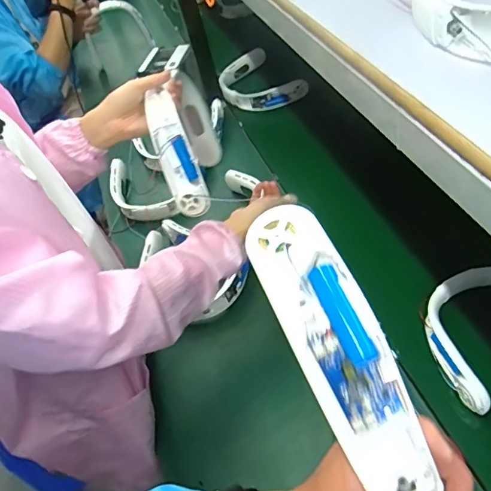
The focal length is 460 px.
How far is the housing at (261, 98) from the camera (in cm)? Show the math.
Edge pixels: (230, 63), (287, 105)
Actual span ≈ 20.0 cm
Span in pixels = √((287 − 230)² + (105 − 63)²) = 71 px
Distance from the camera = focal length × actual span ÷ span in pixels = 460 × 20.0 ÷ 71 = 129.6 cm
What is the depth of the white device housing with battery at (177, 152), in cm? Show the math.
Edge pixels: (150, 89), (200, 216)
Actual span ≈ 20.9 cm
Span in pixels = √((200 − 150)² + (216 − 89)²) = 136 px
Distance from the camera = focal length × actual span ÷ span in pixels = 460 × 20.9 ÷ 136 = 70.7 cm
